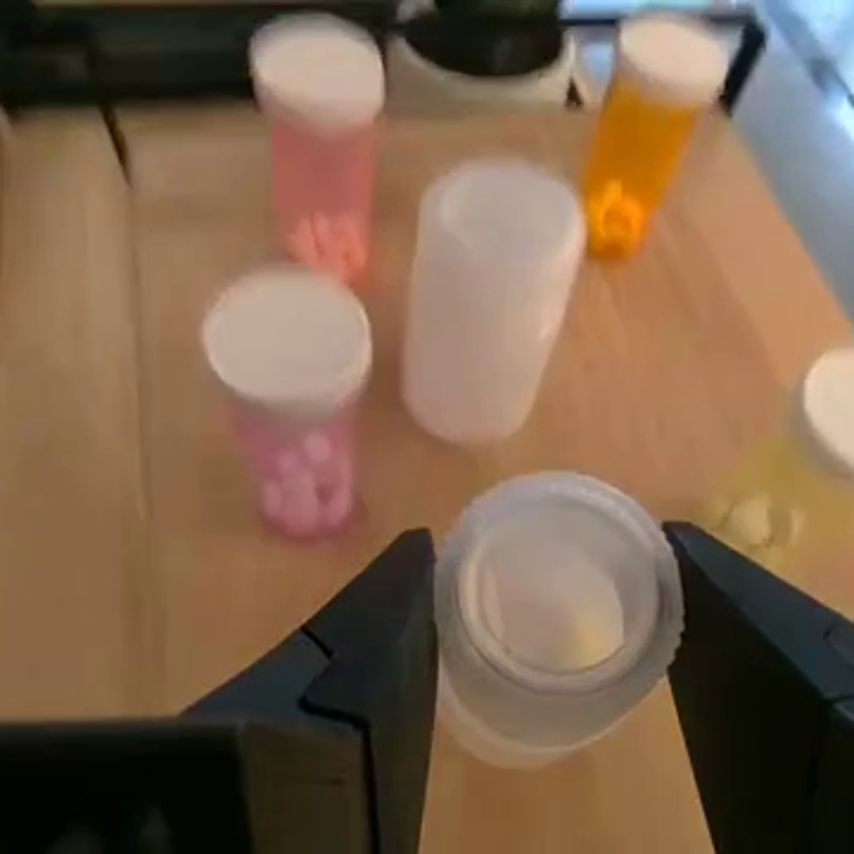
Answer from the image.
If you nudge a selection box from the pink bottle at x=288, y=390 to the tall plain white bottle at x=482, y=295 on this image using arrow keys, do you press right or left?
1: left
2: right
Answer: 2
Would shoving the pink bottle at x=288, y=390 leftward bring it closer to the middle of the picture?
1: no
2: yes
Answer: 1
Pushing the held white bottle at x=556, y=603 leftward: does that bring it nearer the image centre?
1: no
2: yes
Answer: 2
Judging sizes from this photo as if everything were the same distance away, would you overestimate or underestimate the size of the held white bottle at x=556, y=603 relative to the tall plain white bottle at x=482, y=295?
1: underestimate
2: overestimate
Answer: 2
